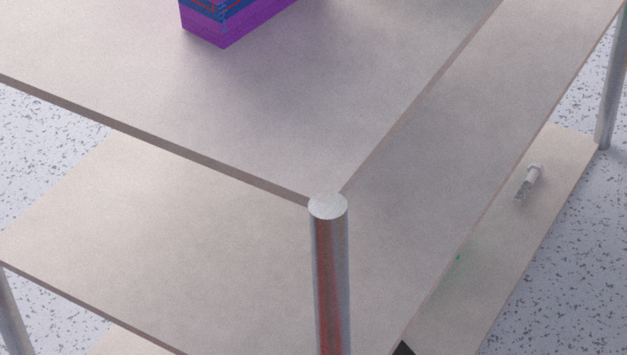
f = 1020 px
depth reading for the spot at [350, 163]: 0.419 m
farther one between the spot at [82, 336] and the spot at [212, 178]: The spot at [82, 336]
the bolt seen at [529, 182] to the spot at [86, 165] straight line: 0.380 m
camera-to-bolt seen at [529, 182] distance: 0.853 m
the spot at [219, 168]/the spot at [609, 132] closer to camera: The spot at [219, 168]
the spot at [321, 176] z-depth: 0.414 m
